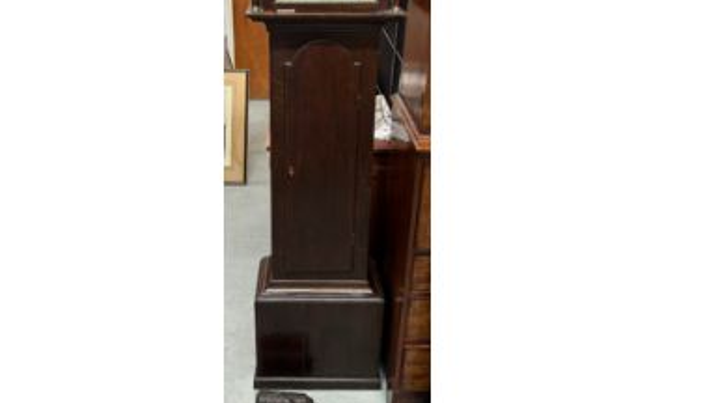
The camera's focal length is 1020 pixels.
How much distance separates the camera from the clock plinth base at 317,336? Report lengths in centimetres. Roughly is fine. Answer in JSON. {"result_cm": 363}
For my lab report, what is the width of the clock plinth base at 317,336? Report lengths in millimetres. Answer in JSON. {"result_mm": 439}
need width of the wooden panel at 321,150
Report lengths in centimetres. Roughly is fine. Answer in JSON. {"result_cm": 34}
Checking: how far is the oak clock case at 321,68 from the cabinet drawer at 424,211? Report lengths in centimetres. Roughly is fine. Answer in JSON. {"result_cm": 59}
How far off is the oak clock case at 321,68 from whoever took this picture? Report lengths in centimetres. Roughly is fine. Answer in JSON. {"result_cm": 339}
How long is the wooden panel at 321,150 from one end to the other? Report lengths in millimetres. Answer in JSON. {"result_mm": 867}
